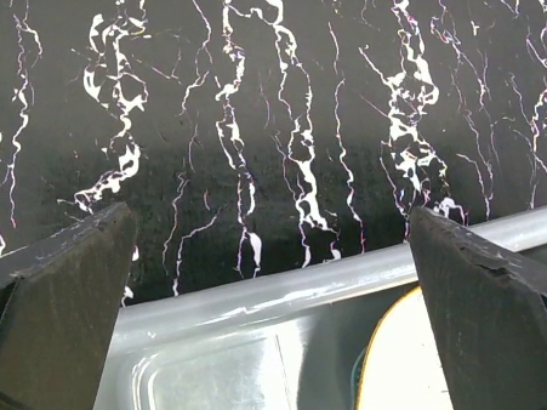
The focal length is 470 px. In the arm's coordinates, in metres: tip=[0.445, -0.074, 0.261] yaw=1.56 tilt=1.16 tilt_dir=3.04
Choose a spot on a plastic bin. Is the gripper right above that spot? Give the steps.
Plastic bin: pixel (239, 363)
Spot straight below the gripper: (215, 264)
Gap right in the picture ≈ 0.021 m
Gap up in the picture ≈ -0.074 m
Picture right, in the arm's axes = (cos(yaw), sin(yaw)) = (cos(1.56), sin(1.56)) = (0.011, 1.000)
Picture up, in the arm's axes = (-sin(yaw), cos(yaw)) = (-1.000, 0.011)
Move = gap right · picture right + gap up · picture up = 0.021 · (0.011, 1.000) + (-0.074) · (-1.000, 0.011) = (0.074, 0.020) m
Target = tip + move = (0.445, -0.074) + (0.074, 0.020) = (0.519, -0.054) m
Distance to move = √(0.074² + 0.020²) = 0.077 m
Lined up (within 0.02 m)? 0.077 ≥ 0.02, so no
